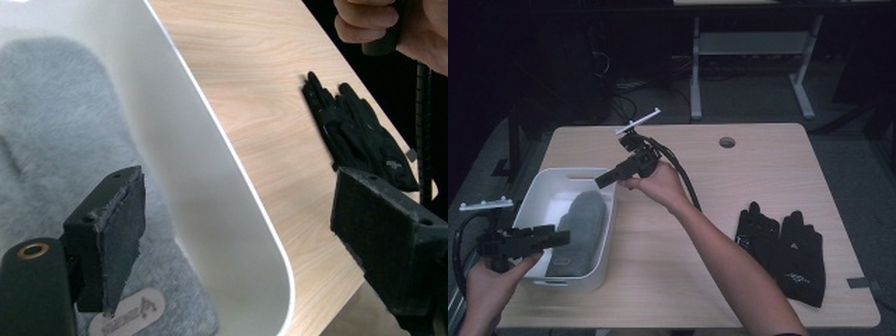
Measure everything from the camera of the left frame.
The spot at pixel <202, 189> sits 0.215 meters from the camera.
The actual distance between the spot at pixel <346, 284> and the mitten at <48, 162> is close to 0.313 meters.
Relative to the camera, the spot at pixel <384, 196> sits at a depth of 0.079 meters.
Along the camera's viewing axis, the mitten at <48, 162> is 0.162 meters out.
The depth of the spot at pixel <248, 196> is 0.188 meters.
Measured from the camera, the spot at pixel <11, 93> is 0.173 meters away.
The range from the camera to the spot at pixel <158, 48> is 0.222 meters.
